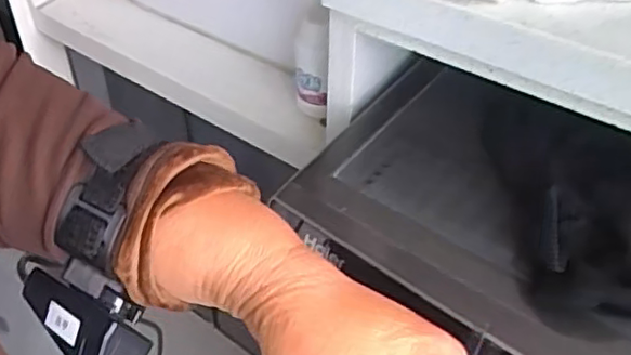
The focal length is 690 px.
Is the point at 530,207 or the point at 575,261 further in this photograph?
the point at 530,207

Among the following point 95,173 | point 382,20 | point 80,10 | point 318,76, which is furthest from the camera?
point 80,10

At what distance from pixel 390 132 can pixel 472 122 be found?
0.074 metres

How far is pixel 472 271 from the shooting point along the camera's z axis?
553 millimetres

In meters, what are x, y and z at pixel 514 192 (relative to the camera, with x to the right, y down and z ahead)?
(0.164, 0.010, 0.614)

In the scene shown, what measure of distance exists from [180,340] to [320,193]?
0.958m

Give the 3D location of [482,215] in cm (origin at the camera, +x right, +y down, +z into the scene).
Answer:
(13.3, 2.9, 59.6)

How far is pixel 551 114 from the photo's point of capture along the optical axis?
25.32 inches

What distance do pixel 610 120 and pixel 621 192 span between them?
0.075 m

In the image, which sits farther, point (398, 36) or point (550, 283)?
point (398, 36)

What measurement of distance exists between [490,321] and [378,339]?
273 millimetres

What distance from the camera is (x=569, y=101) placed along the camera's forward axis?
1.789ft

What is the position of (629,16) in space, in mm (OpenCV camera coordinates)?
(226, -119, 533)

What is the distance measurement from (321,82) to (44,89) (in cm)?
46.1

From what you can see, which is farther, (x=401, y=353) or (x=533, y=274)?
(x=533, y=274)

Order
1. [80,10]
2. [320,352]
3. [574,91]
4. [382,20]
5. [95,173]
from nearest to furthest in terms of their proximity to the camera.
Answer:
[320,352] → [95,173] → [574,91] → [382,20] → [80,10]

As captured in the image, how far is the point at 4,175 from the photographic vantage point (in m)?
0.317

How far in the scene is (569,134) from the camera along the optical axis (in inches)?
24.89

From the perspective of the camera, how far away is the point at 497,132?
0.649m

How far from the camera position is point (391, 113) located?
26.84 inches

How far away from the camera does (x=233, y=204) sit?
31.3 cm

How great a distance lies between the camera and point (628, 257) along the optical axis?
0.538 m

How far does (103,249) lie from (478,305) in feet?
1.047
